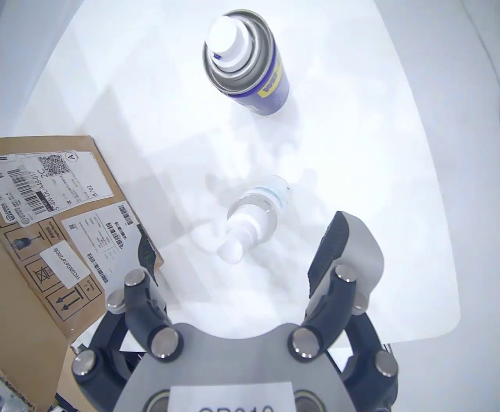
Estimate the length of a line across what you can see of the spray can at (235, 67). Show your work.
Physical size ≈ 4.6 cm
Edges: (207, 77), (278, 53)
Size in the image = sqrt((278 - 207)^2 + (77 - 53)^2) = 75 px
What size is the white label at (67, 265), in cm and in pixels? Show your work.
Physical size ≈ 4.5 cm
Edges: (52, 246), (79, 281)
Size in the image = sqrt((79 - 52)^2 + (281 - 246)^2) = 44 px
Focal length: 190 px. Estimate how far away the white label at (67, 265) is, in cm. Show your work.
Distance = focal length * physical size / size in the image = 190 * 4.5 / 44 = 19.4 cm
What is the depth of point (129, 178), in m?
0.282
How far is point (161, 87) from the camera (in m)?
0.222
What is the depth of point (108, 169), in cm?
28.7
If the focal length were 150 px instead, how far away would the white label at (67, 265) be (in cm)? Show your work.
Distance = focal length * physical size / size in the image = 150 * 4.5 / 44 = 15.3 cm
